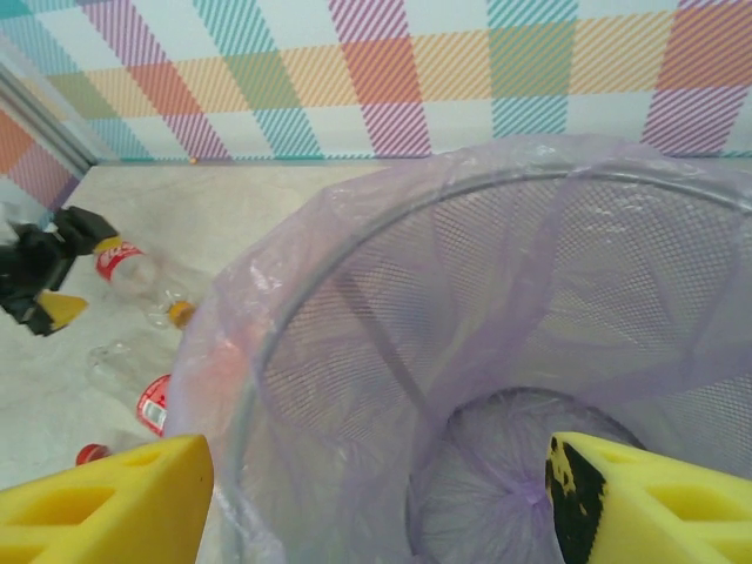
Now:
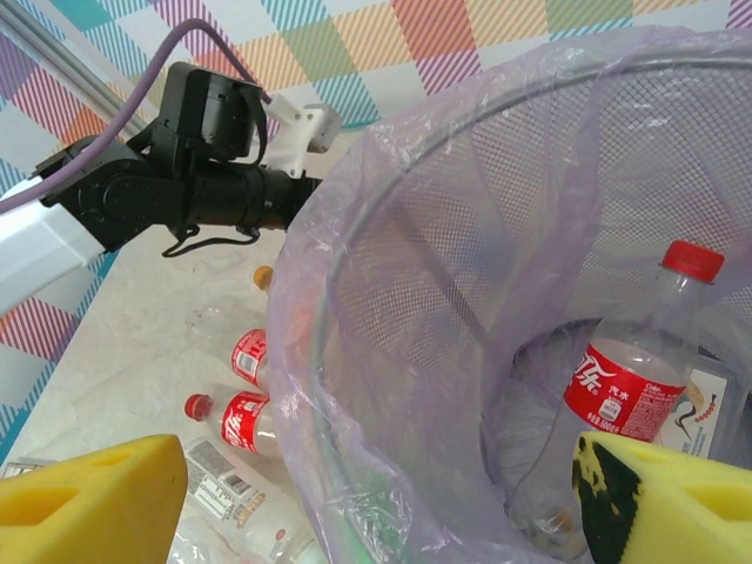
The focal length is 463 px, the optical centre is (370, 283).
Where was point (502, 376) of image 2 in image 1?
[435, 441]
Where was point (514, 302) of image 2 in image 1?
[454, 372]
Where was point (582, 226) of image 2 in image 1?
[529, 308]
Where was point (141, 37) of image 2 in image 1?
[62, 34]
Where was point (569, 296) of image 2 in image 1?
[506, 367]
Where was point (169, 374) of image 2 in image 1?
[62, 417]
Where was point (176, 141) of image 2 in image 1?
moved
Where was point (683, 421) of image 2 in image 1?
hidden
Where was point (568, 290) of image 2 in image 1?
[506, 362]
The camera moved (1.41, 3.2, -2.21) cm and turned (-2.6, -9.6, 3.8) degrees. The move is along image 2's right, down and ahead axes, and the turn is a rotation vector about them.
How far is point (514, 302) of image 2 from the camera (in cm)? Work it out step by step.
In image 1: (454, 372)
Lens distortion: small
Without the rotation = (454, 372) rotated by (2.6, 9.6, -3.8) degrees = (542, 345)
Disparity in y = 345 - 302 = 43 px
Pixels from centre = 345 - 283 = 62 px
Depth = (focal length × move down - pixels from centre × move ahead) / disparity = (463 × 3.2 - 62 × (-2.21)) / 43 = (1481.6 - (-137.02)) / 43 = 1618.62 / 43 = 37.6 cm
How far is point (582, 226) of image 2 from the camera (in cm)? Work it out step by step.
In image 1: (529, 308)
Lens distortion: small
Without the rotation = (529, 308) rotated by (2.6, 9.6, -3.8) degrees = (622, 274)
Disparity in y = 274 - 226 = 48 px
Pixels from centre = 274 - 283 = -9 px
Depth = (focal length × move down - pixels from centre × move ahead) / disparity = (463 × 3.2 - (-9) × (-2.21)) / 48 = (1481.6 - 19.89) / 48 = 1461.71 / 48 = 30.5 cm
